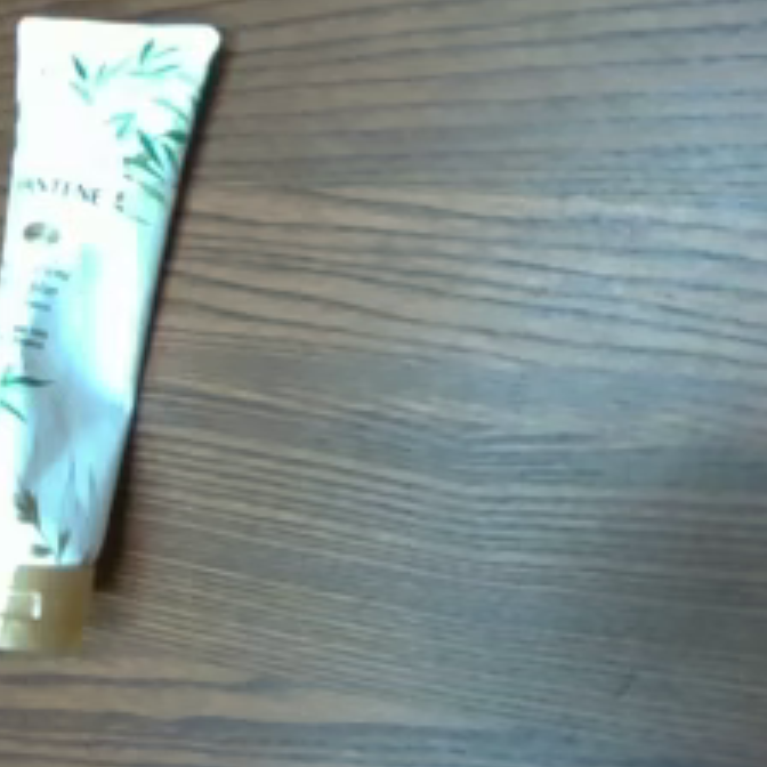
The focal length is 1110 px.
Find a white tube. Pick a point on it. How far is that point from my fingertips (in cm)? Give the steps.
Where the fingertips would meet: pixel (288, 659), depth ≈ 9.5 cm
White tube: pixel (114, 73), depth ≈ 38.2 cm
Ahead = object depth - fingertip depth = 38.2 - 9.5 = 28.7 cm
Right of the fingertips ≈ -6.0 cm
Down from the fingertips ≈ -9.6 cm
Total distance = √(ahead² + right² + down²) = √(28.7² + (-6.0)² + (-9.6)²) = 30.9 cm
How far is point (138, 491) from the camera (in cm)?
39.0
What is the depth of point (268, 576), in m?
0.371
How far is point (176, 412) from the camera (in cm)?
38.8
